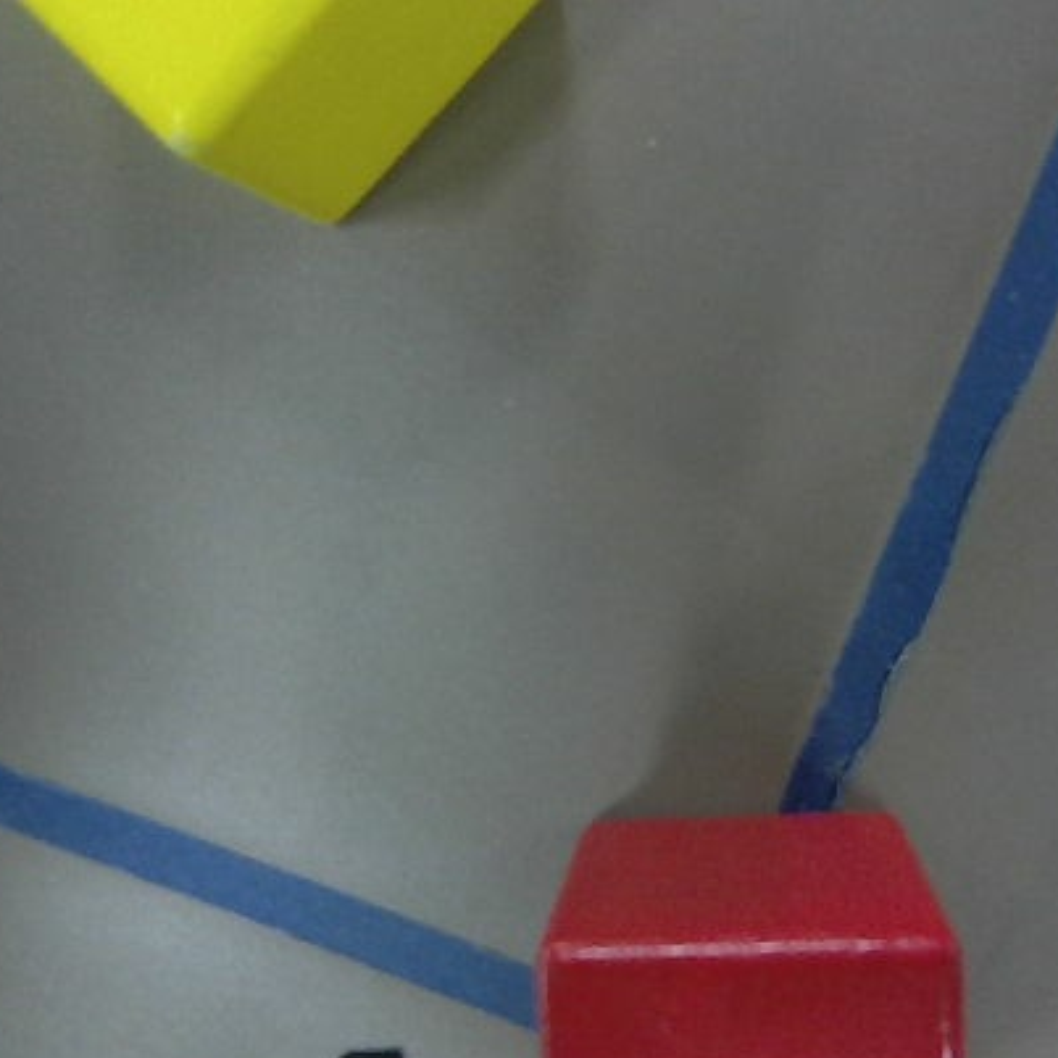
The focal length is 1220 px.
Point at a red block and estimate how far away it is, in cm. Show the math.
Pixel: (756, 985)
Endpoints: (543, 1038), (959, 1038)
Apparent span = 959 - 543 = 416 px
Real span ≈ 4.8 cm
Depth = focal length · real span / apparent span = 1220 · 4.8 / 416 = 14.1 cm
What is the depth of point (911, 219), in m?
0.174
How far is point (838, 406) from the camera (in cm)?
17.8
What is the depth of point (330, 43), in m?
0.134
